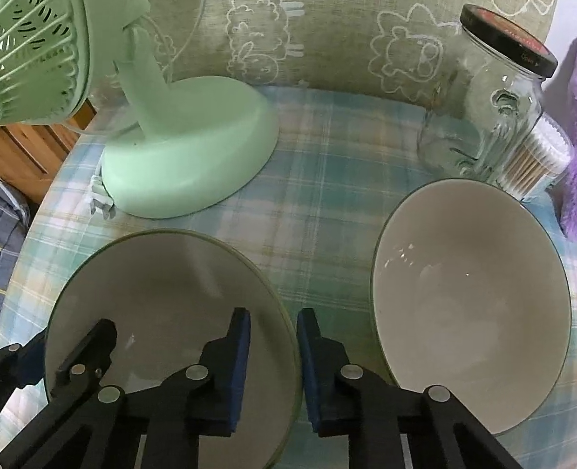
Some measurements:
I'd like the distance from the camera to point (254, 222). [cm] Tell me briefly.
In camera coordinates, point (254, 222) has a depth of 20.3 cm.
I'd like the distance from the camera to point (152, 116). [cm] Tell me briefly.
In camera coordinates, point (152, 116) has a depth of 20.0 cm.
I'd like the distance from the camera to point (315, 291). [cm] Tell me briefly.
In camera coordinates, point (315, 291) has a depth of 17.9 cm.
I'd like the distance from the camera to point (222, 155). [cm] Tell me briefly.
In camera coordinates, point (222, 155) has a depth of 20.9 cm.
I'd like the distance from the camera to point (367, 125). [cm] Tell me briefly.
In camera coordinates, point (367, 125) has a depth of 24.5 cm.
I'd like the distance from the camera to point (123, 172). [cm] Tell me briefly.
In camera coordinates, point (123, 172) has a depth of 20.8 cm.
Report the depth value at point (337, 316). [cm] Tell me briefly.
Seen from the camera, point (337, 316) lies at a depth of 17.1 cm.
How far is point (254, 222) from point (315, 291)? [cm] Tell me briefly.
Point (315, 291) lies at a distance from point (254, 222) of about 6.5 cm.
